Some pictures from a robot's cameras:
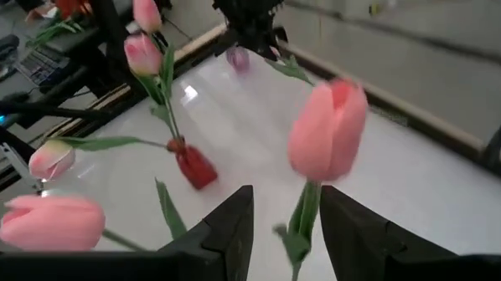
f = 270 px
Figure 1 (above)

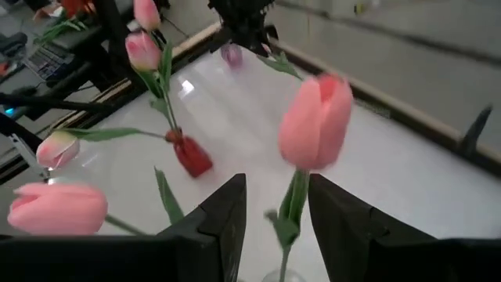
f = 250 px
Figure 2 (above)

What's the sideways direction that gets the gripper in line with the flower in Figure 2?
left
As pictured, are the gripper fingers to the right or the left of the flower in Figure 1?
right
